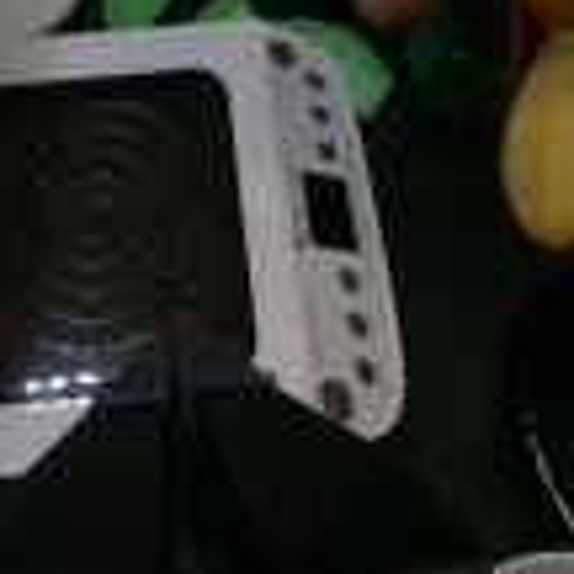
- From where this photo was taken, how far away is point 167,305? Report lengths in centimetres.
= 29.7
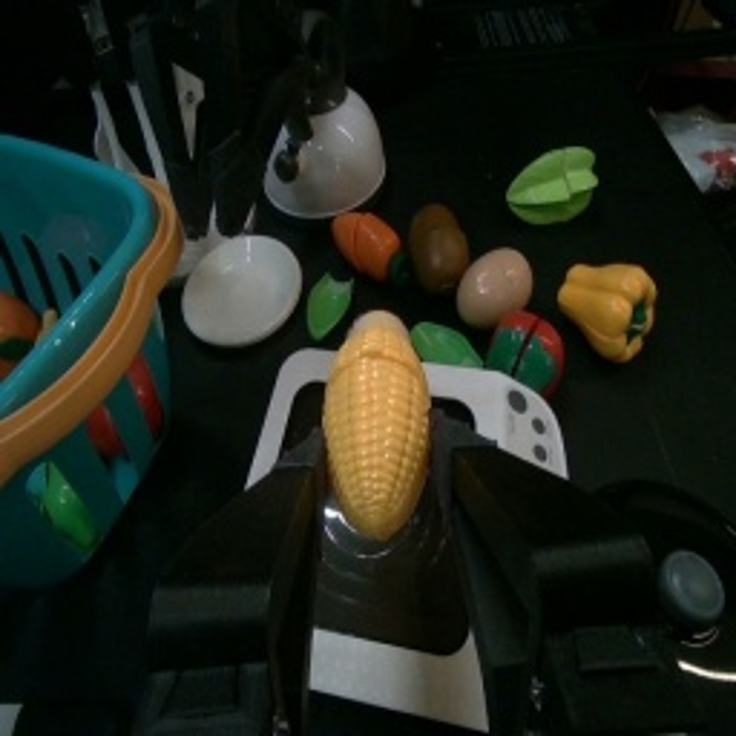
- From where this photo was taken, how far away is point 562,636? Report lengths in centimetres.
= 7.2
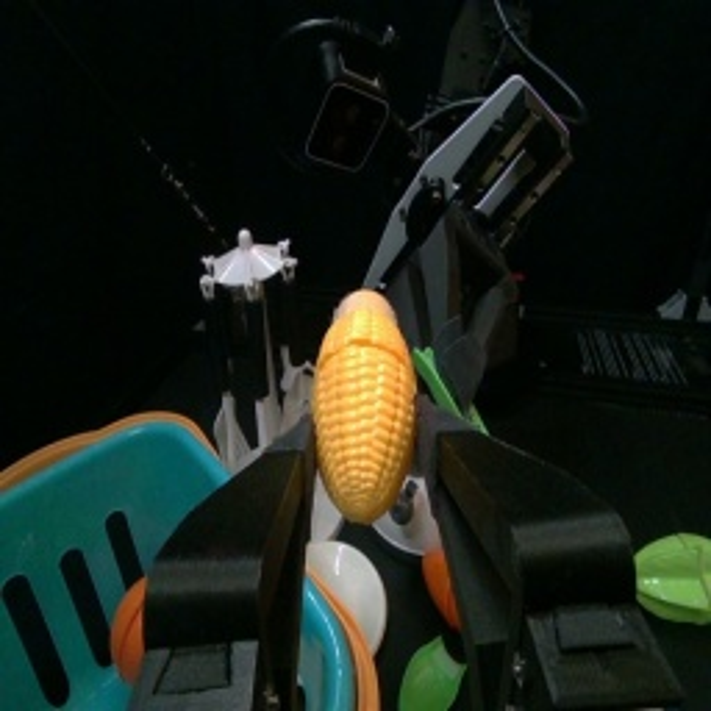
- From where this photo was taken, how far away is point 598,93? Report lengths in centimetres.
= 62.6
